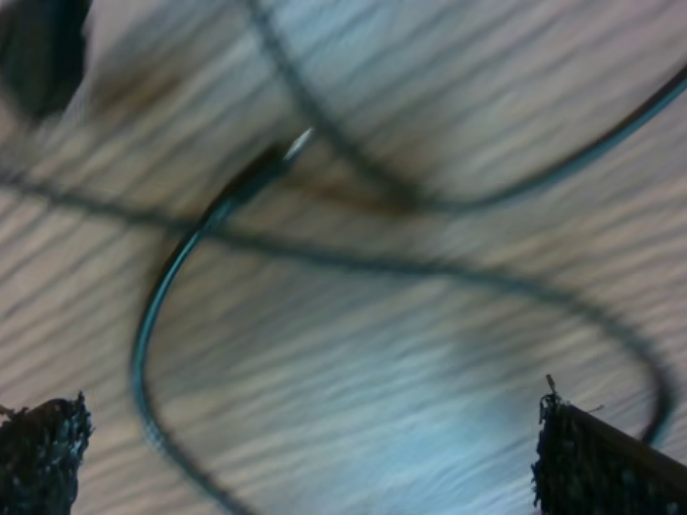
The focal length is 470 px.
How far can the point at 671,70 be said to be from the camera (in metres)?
0.141

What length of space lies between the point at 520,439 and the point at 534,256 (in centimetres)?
7.0

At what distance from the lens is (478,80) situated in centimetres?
14.0

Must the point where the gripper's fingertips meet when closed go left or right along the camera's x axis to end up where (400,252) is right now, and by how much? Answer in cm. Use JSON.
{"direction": "right", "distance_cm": 2.4}

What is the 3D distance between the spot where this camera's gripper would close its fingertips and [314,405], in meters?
0.076

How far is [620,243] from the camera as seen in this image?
0.155 meters

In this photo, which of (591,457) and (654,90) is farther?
(654,90)

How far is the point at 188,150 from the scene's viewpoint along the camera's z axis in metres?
0.142

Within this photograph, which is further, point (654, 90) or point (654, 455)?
point (654, 90)

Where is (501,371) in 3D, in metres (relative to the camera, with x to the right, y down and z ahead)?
(0.055, 0.040, 0.167)

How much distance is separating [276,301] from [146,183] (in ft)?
0.186

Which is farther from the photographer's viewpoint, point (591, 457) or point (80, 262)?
point (80, 262)

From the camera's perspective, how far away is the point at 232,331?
159 mm

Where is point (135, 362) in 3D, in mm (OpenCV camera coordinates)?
(-74, 38, 161)

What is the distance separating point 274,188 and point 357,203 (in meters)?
0.027

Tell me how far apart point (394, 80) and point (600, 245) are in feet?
0.281

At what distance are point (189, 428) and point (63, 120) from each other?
11.5 centimetres

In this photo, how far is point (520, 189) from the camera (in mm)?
149

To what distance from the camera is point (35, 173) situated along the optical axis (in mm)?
142

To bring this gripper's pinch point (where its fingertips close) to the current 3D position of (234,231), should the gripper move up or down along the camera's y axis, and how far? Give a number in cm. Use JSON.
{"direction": "up", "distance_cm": 4.3}

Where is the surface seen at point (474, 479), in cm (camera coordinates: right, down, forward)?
(5.0, 8.5, 17.9)

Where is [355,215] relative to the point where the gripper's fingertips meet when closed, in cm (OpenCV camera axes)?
(0.9, -4.8, 5.5)

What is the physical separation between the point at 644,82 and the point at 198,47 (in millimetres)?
133

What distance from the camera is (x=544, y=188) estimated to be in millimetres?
149

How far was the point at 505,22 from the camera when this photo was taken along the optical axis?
0.136 metres
